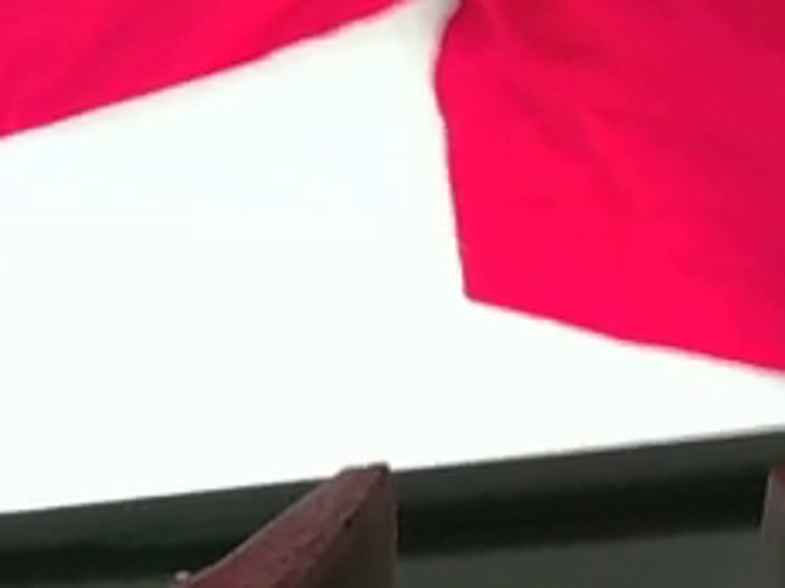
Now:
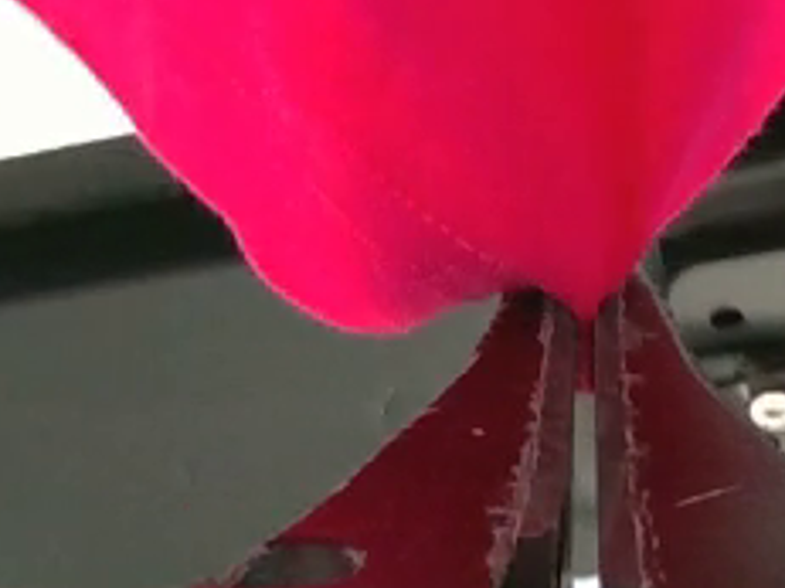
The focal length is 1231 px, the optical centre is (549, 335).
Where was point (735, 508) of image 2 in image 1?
on the gripper
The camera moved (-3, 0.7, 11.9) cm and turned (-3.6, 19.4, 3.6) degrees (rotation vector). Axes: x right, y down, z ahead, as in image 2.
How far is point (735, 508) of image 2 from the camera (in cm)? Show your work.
Same point in image 1: it moves with the camera, so can't triangulate
Depth ≈ 7.7 cm
